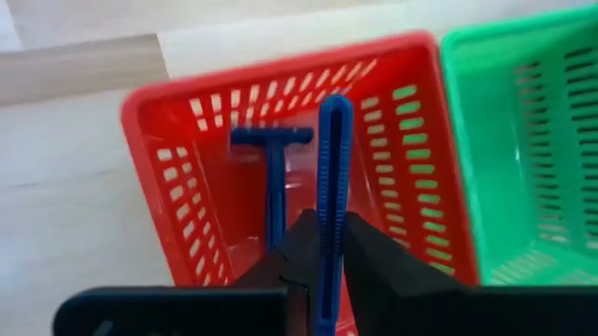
Relative to the camera, the blue razor @ (334, 187) sits at a depth of 0.101 metres.
Of the spot at (440, 314) and the spot at (469, 192), the camera is farther from the spot at (469, 192).
The camera is separated from the spot at (578, 134) by 0.175 metres.
From the viewpoint of this photo, the spot at (547, 97) is 0.184 metres away.
The spot at (132, 121) appears at a camera distance of 0.090 metres.
The distance between the lens and the spot at (105, 120) is 0.146 metres.
The scene depth at the spot at (408, 45) is 0.115 metres.
